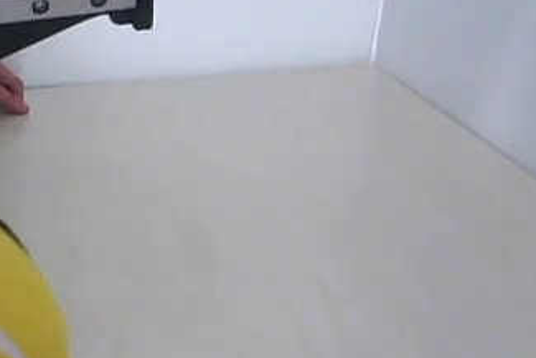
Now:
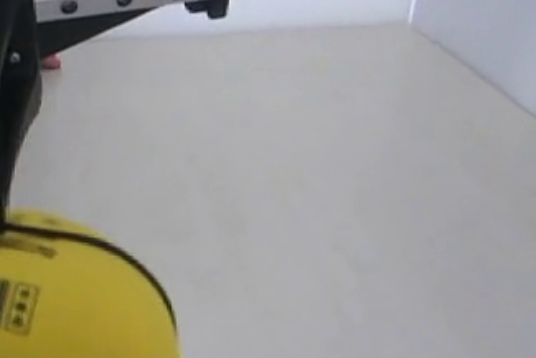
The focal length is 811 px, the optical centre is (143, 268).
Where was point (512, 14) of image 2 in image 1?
[466, 49]
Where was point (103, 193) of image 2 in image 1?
[68, 234]
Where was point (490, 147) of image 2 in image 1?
[451, 178]
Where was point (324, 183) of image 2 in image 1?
[288, 218]
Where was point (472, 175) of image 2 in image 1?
[434, 206]
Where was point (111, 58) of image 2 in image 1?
[77, 103]
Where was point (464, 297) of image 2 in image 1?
[429, 325]
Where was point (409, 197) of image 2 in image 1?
[373, 228]
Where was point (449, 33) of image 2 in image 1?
[408, 71]
